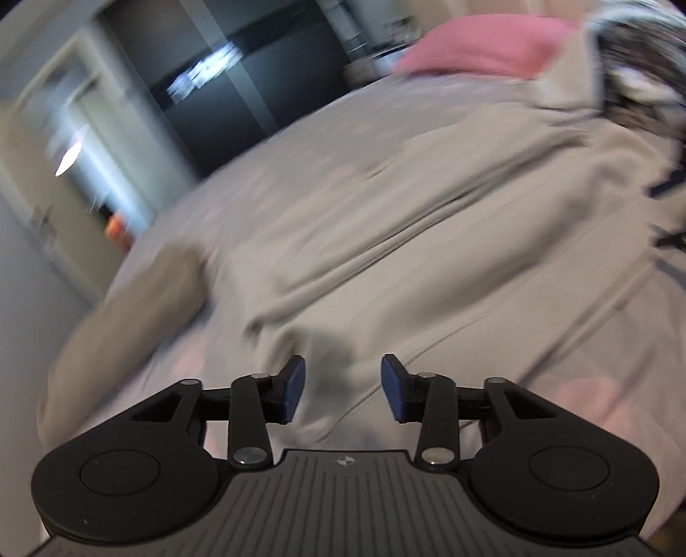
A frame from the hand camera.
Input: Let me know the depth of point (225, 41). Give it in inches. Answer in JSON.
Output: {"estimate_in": 70.0}
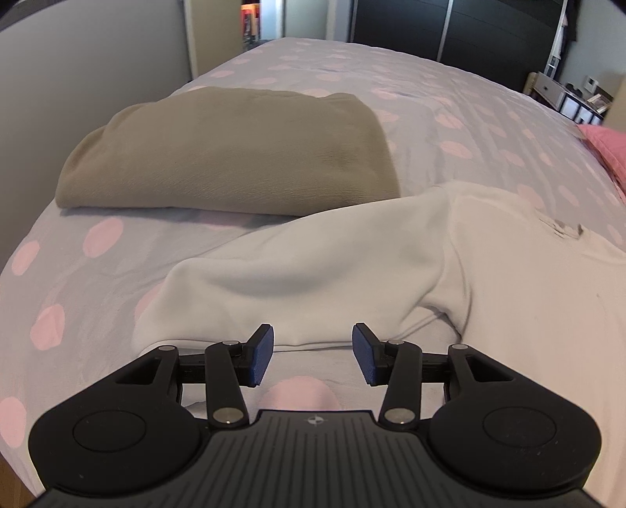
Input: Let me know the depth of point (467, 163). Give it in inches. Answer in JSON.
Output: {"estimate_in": 19.4}
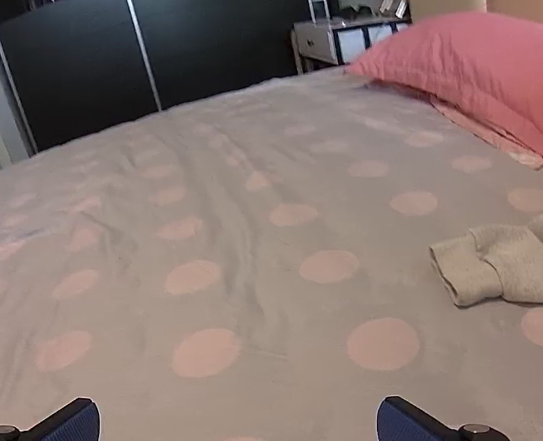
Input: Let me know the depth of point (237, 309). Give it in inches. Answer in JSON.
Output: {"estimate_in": 20.8}
